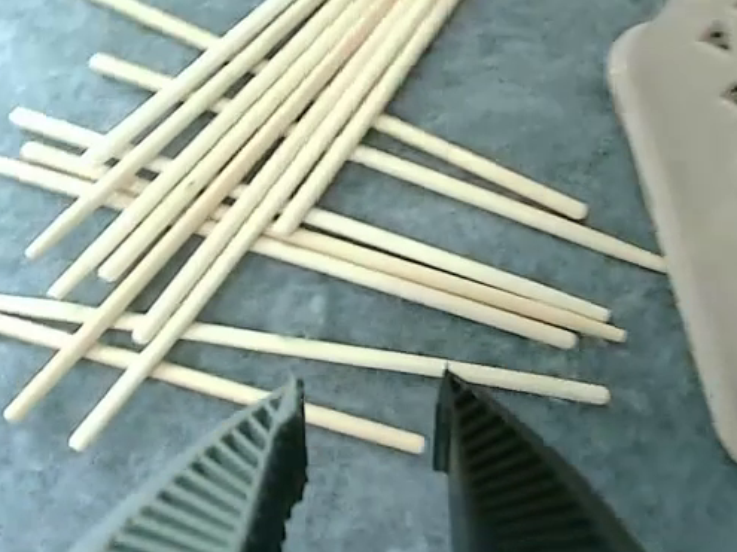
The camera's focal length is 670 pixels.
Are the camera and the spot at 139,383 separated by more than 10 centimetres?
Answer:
yep
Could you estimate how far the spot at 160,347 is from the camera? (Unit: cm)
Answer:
Estimated at 20 centimetres.
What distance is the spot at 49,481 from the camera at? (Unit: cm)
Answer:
It's about 19 centimetres away.
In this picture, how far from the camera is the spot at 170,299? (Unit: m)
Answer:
Depth: 0.20 metres.
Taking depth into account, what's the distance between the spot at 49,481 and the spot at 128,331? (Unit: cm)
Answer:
~5 centimetres
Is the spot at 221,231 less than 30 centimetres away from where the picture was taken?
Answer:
yep
